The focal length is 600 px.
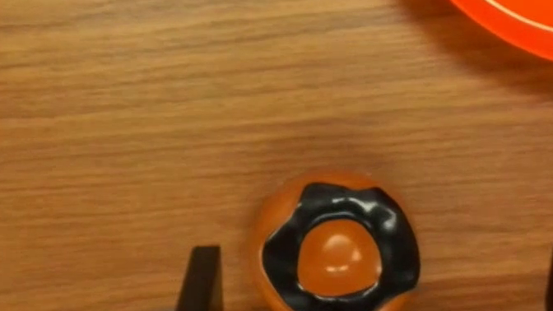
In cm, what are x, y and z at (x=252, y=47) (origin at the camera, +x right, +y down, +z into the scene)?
(-0.9, -4.2, 23.9)

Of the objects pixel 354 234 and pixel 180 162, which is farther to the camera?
pixel 180 162

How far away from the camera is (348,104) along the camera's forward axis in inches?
9.41

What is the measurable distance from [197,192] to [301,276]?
0.06m

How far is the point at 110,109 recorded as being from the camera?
242 mm

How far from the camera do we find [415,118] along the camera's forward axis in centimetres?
23.8

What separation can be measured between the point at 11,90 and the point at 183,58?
2.74 inches

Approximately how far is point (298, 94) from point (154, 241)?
0.08 m

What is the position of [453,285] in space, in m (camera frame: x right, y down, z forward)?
(0.072, 0.053, 0.241)

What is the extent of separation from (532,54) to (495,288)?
0.09m

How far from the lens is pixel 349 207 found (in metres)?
0.22

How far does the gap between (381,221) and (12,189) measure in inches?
5.81

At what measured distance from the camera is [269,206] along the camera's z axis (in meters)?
0.23

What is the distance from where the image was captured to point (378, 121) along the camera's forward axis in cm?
23.9

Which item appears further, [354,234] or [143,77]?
[143,77]

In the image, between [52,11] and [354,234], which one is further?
[52,11]

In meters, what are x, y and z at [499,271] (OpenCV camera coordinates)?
(0.090, 0.047, 0.240)

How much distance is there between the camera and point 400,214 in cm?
21.4

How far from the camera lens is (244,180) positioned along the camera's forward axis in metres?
0.24

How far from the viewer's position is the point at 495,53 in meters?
0.24

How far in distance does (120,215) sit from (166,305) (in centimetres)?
4.1
